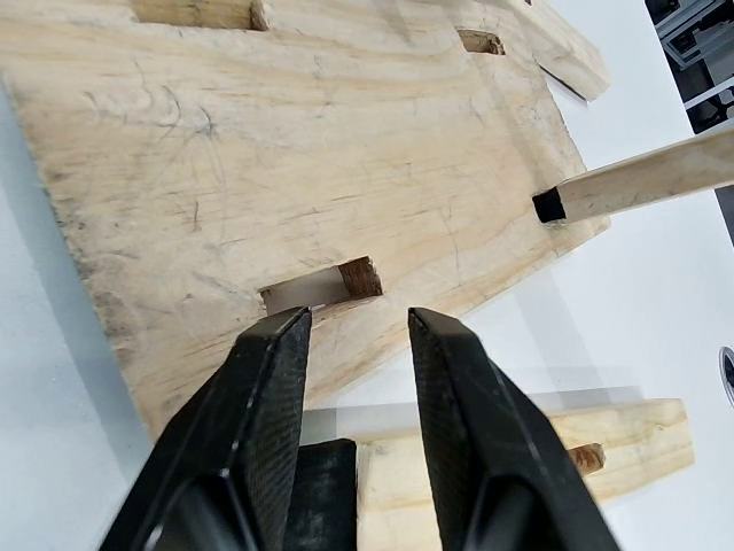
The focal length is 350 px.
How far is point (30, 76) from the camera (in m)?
0.08
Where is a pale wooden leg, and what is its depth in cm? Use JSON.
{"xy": [700, 163], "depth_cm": 13.5}
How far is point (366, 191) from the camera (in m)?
0.12
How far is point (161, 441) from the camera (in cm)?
5.9
